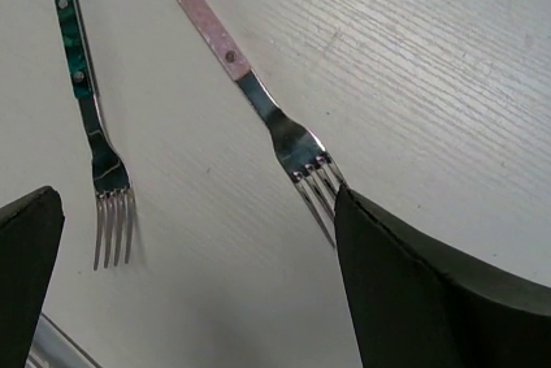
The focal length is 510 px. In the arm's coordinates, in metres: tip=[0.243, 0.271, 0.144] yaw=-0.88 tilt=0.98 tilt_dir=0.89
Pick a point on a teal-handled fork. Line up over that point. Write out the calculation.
Teal-handled fork: pixel (112, 187)
Going straight down, the gripper lands at: (276, 191)
Offset right in the image ≈ -0.097 m
Offset up in the image ≈ 0.001 m
Image right, in the arm's axes = (cos(yaw), sin(yaw)) = (cos(-0.88), sin(-0.88)) = (0.637, -0.771)
Image up, in the arm's axes = (-sin(yaw), cos(yaw)) = (0.771, 0.637)
Move = offset right × image right + offset up × image up = -0.097 × (0.637, -0.771) + 0.001 × (0.771, 0.637) = (-0.061, 0.075) m
New position = tip + move = (0.243, 0.271) + (-0.061, 0.075) = (0.182, 0.346) m
Length of the move = √((-0.061)² + 0.075²) = 0.097 m
Lined up before the move (within 0.02 m)? 0.097 ≥ 0.02, so no
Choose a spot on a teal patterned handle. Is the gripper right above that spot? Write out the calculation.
Teal patterned handle: pixel (76, 44)
Going straight down, the gripper lands at: (276, 191)
Offset right in the image ≈ -0.117 m
Offset up in the image ≈ 0.084 m
Image right, in the arm's axes = (cos(yaw), sin(yaw)) = (cos(-0.88), sin(-0.88)) = (0.637, -0.771)
Image up, in the arm's axes = (-sin(yaw), cos(yaw)) = (0.771, 0.637)
Move = offset right × image right + offset up × image up = -0.117 × (0.637, -0.771) + 0.084 × (0.771, 0.637) = (-0.010, 0.144) m
New position = tip + move = (0.243, 0.271) + (-0.010, 0.144) = (0.233, 0.415) m
Length of the move = √((-0.010)² + 0.144²) = 0.144 m
Lined up (within 0.02 m)? 0.144 ≥ 0.02, so no
